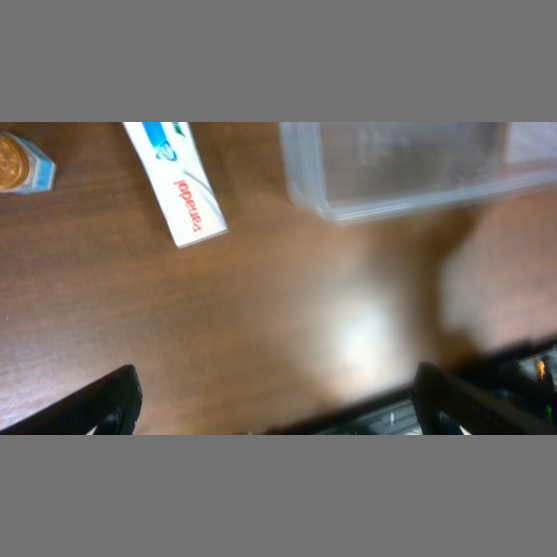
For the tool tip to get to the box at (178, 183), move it 88 mm to the left, 39 mm up and 188 mm forward.
